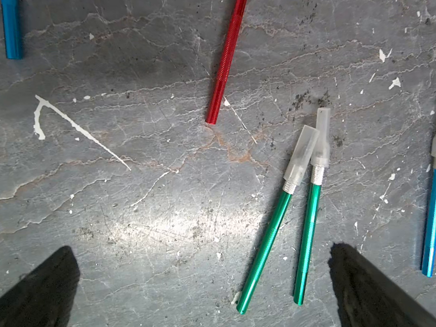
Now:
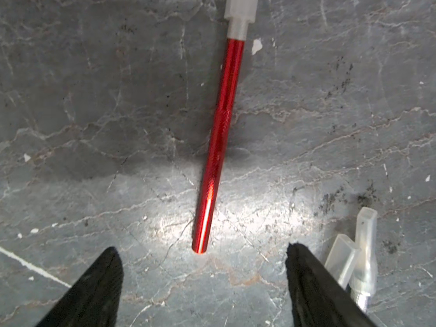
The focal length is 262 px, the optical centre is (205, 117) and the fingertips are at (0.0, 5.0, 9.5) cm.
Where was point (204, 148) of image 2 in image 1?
[219, 48]
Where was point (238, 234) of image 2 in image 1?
[237, 118]
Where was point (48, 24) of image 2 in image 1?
out of view
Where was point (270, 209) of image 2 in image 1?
[260, 101]
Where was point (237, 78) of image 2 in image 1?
out of view
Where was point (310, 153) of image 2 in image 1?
[288, 62]
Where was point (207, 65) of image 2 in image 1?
out of view
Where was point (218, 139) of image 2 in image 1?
[231, 40]
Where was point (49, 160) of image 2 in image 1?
[108, 41]
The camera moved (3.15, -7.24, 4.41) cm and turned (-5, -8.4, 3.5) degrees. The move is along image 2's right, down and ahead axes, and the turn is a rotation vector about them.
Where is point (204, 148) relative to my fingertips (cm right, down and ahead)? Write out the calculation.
Same point in image 1: (219, 48)
Lens distortion: small
Without the rotation = (219, 48) rotated by (5, 8.4, -3.5) degrees = (254, 19)
Shift in y = 19 - 148 = -129 px
Pixels from centre = 19 - 117 = -98 px
Depth = (focal length · move down - pixels from centre · move ahead) / shift = (262 · (-7.24) - (-98) · 4.41) / (-129) = (-1896.88 - (-432.18)) / (-129) = -1464.7 / (-129) = 11.4 cm
Right of the camera = (x - centre x) · depth / focal length = (204 - 205) · 11.4 / 262 = 0.0 cm
Down from the camera = (y - centre y) · depth / focal length = (148 - 117) · 11.4 / 262 = 1.3 cm
Offset = (right, down, depth) - fingertips = (0.0, 1.3, 11.4) - (0.0, 5.0, 9.5) = (0.0, -3.7, 1.9) cm
Is that point where the fingertips would close? no
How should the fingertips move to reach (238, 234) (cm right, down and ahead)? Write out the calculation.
Same point in image 1: (237, 118)
Lens distortion: small
Without the rotation = (237, 118) rotated by (5, 8.4, -3.5) degrees = (276, 92)
Shift in y = 92 - 234 = -142 px
Pixels from centre = 92 - 117 = -25 px
Depth = (focal length · move down - pixels from centre · move ahead) / shift = (262 · (-7.24) - (-25) · 4.41) / (-142) = (-1896.88 - (-110.25)) / (-142) = -1786.63 / (-142) = 12.6 cm
Right of the camera ≈ 1.6 cm
Down from the camera ≈ 5.2 cm
Offset = (right, down, depth) - fingertips = (1.6, 5.2, 12.6) - (0.0, 5.0, 9.5) = (1.6, 0.2, 3.1) cm
Is that point where the fingertips would close? no
